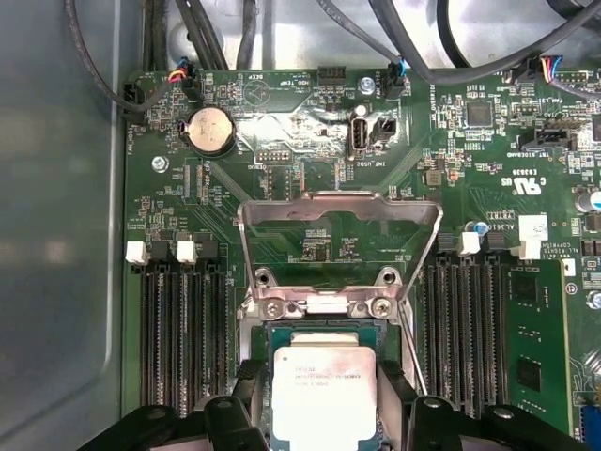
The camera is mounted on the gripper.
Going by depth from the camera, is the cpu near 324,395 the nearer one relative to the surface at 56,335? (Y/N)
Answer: N
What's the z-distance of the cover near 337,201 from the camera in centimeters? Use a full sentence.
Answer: The cover near 337,201 lies at roughly 16.7 centimetres from the camera.
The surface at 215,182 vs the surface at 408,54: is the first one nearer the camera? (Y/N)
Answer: N
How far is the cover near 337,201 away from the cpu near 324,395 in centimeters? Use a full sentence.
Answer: The distance from the cover near 337,201 to the cpu near 324,395 is 8.2 centimetres.
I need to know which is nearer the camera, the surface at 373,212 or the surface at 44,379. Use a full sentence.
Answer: In the comparison between the surface at 373,212 and the surface at 44,379, the closer to the camera is the surface at 44,379.
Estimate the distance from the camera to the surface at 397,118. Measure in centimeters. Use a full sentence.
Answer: The range from the camera to the surface at 397,118 is 17.0 centimetres.
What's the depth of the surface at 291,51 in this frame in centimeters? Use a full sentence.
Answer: The surface at 291,51 lies at roughly 18.7 centimetres from the camera.
